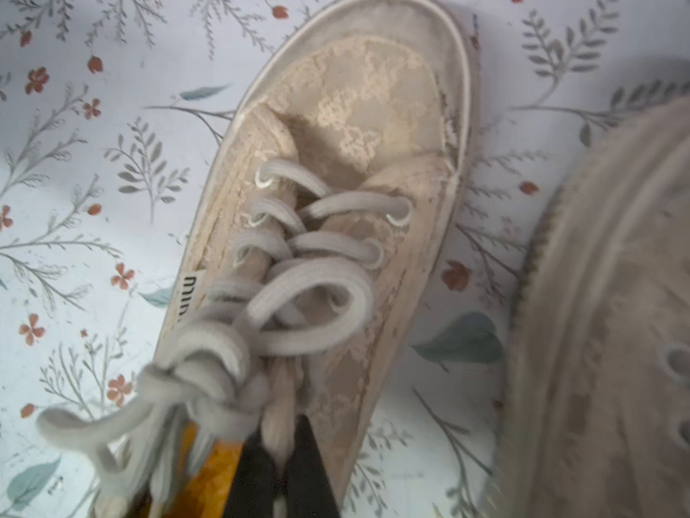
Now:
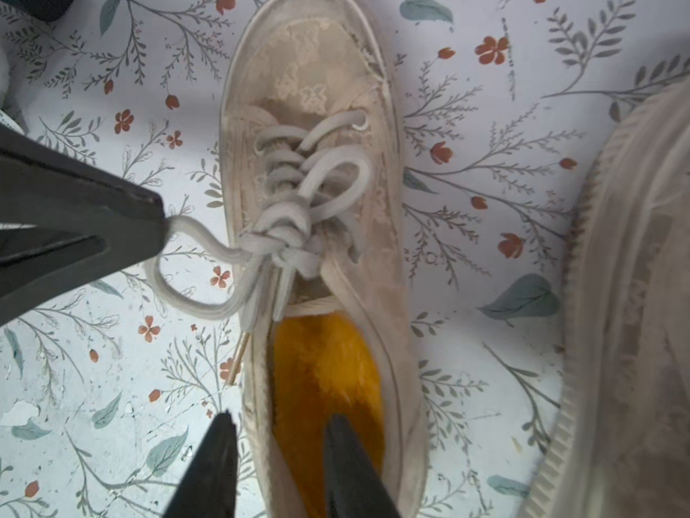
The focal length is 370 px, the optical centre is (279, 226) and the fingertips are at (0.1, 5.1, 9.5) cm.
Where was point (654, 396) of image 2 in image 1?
[599, 493]
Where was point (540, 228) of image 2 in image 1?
[491, 260]
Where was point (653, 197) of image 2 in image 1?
[621, 238]
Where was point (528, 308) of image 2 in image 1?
[467, 351]
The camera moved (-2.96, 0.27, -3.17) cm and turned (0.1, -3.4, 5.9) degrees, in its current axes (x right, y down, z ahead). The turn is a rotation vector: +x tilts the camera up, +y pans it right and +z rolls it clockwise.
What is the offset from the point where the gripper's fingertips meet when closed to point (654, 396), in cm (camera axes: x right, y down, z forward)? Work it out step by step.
Match in image 1: (599, 493)
Lens distortion: small
Corrected for the turn = (599, 493) rotated by (-0.1, 3.4, -5.9) degrees = (668, 472)
Shift in y = 472 - 396 = 76 px
Pixels from centre = 472 - 226 = 246 px
Depth = (focal length * move down - pixels from centre * move ahead) / shift = (370 * 0.27 - 246 * (-3.17)) / 76 = (99.9 - (-779.82)) / 76 = 879.72 / 76 = 11.6 cm
Right of the camera ~ 11.8 cm
Down from the camera ~ 5.0 cm
From the fingertips = (right, down, depth) - fingertips = (11.8, 5.0, 11.6) - (0.1, 5.1, 9.5) = (11.7, -0.1, 2.1) cm
Between the fingers? no
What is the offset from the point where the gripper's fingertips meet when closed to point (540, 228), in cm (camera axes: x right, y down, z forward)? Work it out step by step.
Match in image 1: (491, 260)
Lens distortion: small, but non-square pixels can throw off triangulation
Depth ~ 18.3 cm
Right of the camera = (x - centre x) * depth / focal length = (540 - 279) * 18.3 / 370 = 12.9 cm
Down from the camera = (y - centre y) * depth / focal length = (228 - 226) * 18.3 / 370 = 0.1 cm
From the fingertips = (right, down, depth) - fingertips = (12.9, 0.1, 18.3) - (0.1, 5.1, 9.5) = (12.8, -5.0, 8.8) cm
Between the fingers? no
